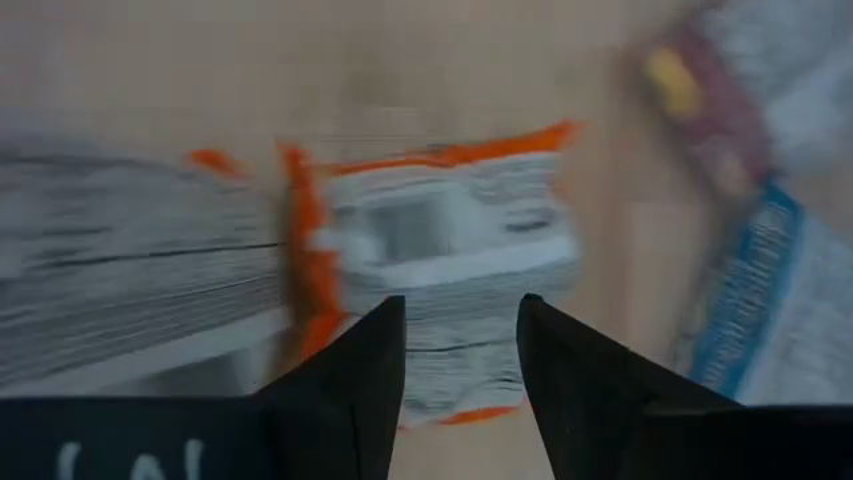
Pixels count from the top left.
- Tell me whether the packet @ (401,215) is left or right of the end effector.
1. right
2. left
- 2
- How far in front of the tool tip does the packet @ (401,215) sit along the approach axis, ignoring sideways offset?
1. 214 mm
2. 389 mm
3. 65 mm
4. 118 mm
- 3
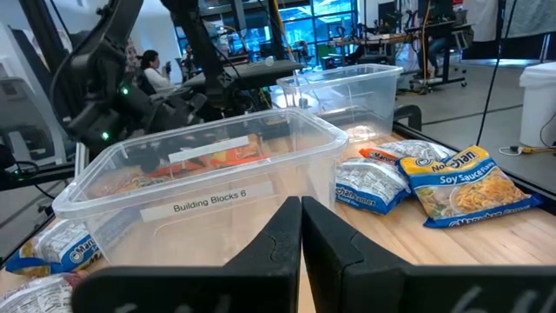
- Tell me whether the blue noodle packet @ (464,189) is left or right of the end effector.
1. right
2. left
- 1
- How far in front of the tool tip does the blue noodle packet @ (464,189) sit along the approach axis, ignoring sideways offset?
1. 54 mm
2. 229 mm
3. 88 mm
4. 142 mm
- 2
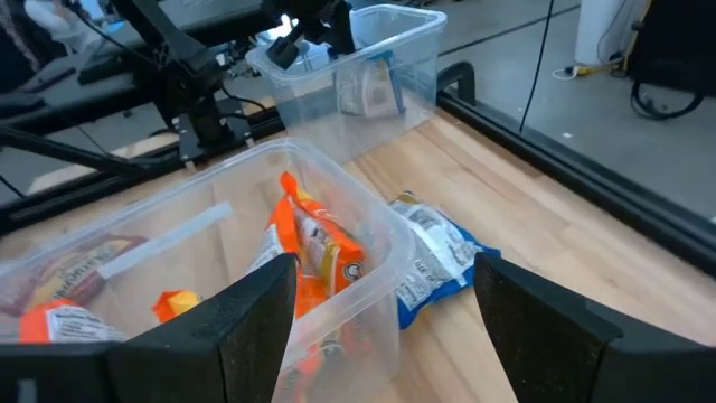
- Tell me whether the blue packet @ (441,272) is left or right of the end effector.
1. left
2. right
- 2
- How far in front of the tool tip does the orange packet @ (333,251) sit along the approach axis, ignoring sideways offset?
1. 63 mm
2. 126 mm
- 2
